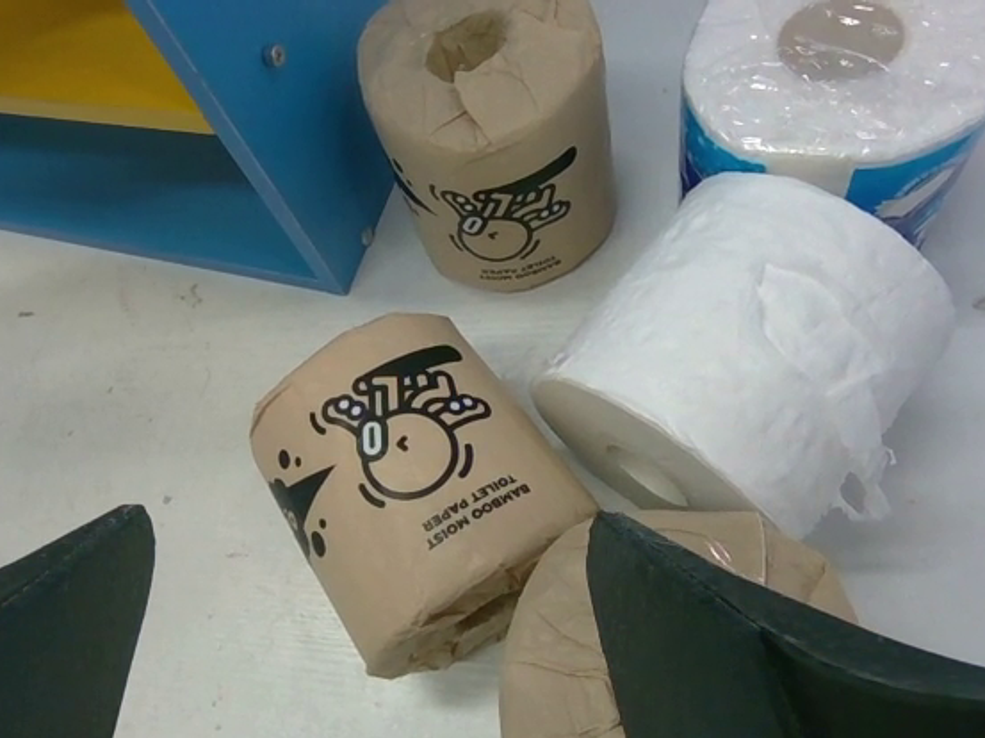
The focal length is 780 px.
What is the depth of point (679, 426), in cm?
24.1
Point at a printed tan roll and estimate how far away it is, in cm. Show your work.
Pixel: (428, 491)
Opposite edges: (304, 550), (534, 425)
Size in pixels = sqrt((534 - 304)^2 + (550 - 425)^2) = 262 px
True size: about 9.9 cm
Distance = focal length * true size / size in pixels = 780 * 9.9 / 262 = 29.5 cm
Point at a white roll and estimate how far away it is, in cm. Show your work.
Pixel: (731, 378)
Opposite edges: (637, 263), (884, 467)
Size in pixels = sqrt((884 - 637)^2 + (467 - 263)^2) = 320 px
True size: about 10.5 cm
Distance = focal length * true size / size in pixels = 780 * 10.5 / 320 = 25.6 cm
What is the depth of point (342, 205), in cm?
40.3
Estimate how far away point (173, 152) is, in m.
0.504
